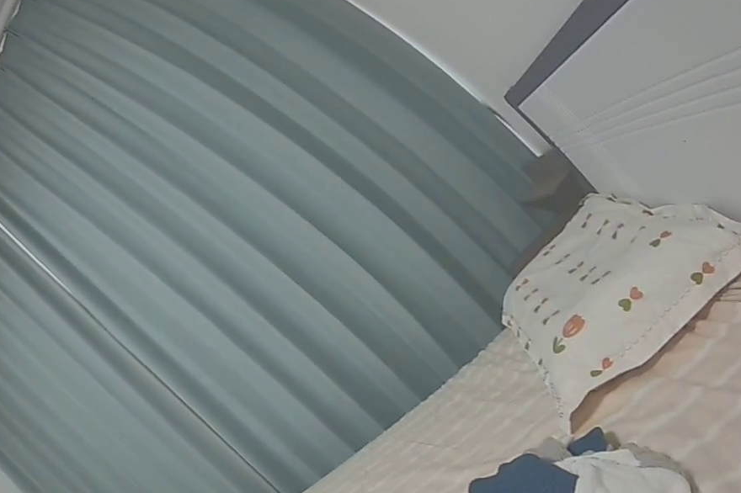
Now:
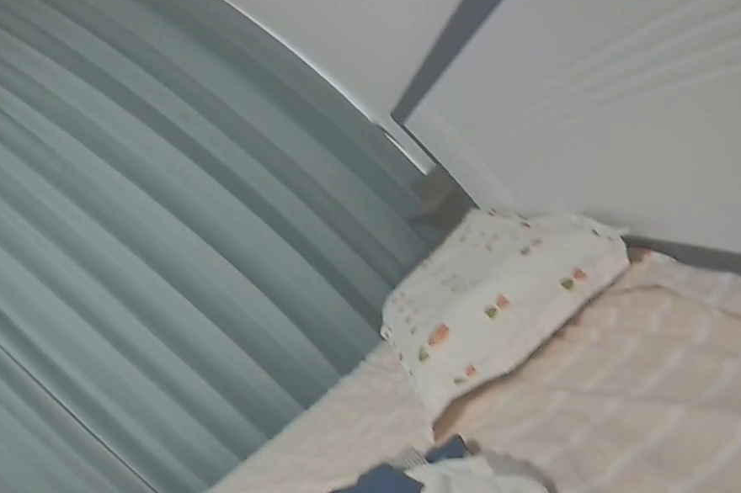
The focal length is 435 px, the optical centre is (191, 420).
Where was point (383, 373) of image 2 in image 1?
[508, 362]
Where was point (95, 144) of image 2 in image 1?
[202, 135]
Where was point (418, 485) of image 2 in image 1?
[571, 475]
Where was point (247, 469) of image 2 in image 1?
[363, 458]
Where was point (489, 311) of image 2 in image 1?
[623, 303]
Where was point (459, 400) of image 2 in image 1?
[595, 392]
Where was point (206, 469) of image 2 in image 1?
[317, 459]
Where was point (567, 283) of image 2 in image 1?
[697, 277]
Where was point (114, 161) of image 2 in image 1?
[221, 152]
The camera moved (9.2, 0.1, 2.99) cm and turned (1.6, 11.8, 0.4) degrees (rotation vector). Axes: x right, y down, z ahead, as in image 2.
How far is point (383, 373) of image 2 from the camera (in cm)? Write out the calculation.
Match in image 1: (508, 362)
Lens distortion: too large to triangulate
Depth by eye ≈ 103.1 cm
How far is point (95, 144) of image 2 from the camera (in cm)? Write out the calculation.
Match in image 1: (202, 135)
Lens distortion: too large to triangulate
Depth by eye ≈ 148.6 cm
